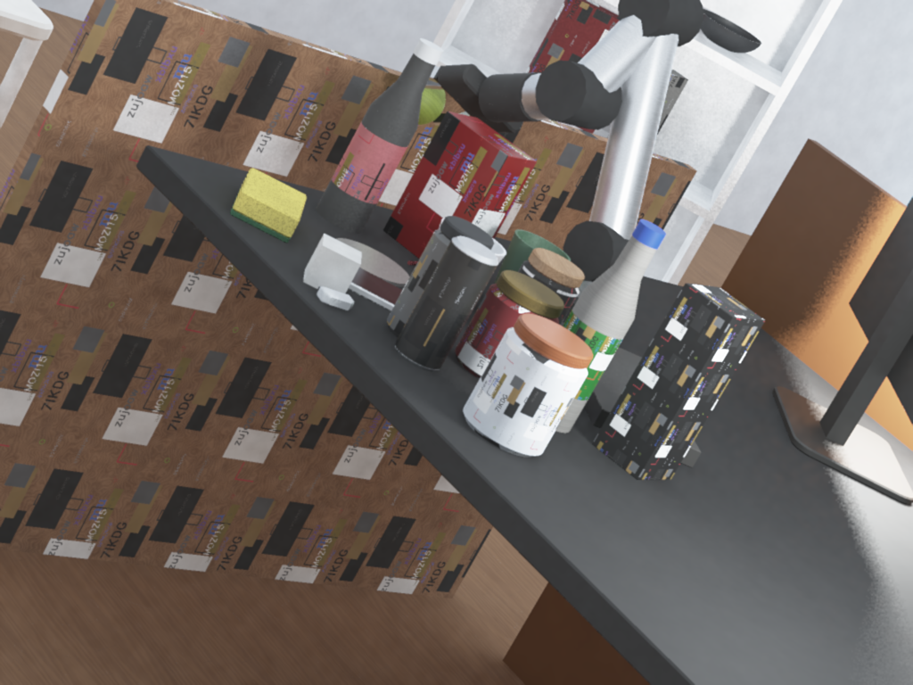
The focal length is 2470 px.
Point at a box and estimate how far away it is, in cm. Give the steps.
Pixel: (678, 382)
Edge pixels: (625, 470), (729, 295)
Apparent size = √((729 - 625)² + (470 - 295)²) = 204 px
Actual size ≈ 20.8 cm
Distance = focal length × actual size / apparent size = 2470 × 20.8 / 204 = 251.8 cm
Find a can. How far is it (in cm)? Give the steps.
Pixel: (446, 303)
Edge pixels: (413, 364), (479, 243)
Apparent size = √((479 - 413)² + (364 - 243)²) = 138 px
Actual size ≈ 13.9 cm
Distance = focal length × actual size / apparent size = 2470 × 13.9 / 138 = 248.8 cm
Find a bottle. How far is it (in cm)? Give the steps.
Pixel: (378, 144)
Edge pixels: (336, 225), (432, 43)
Apparent size = √((432 - 336)² + (225 - 43)²) = 206 px
Actual size ≈ 23.5 cm
Distance = focal length × actual size / apparent size = 2470 × 23.5 / 206 = 281.8 cm
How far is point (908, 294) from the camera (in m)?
2.98
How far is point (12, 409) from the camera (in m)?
3.07
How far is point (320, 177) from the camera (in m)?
3.15
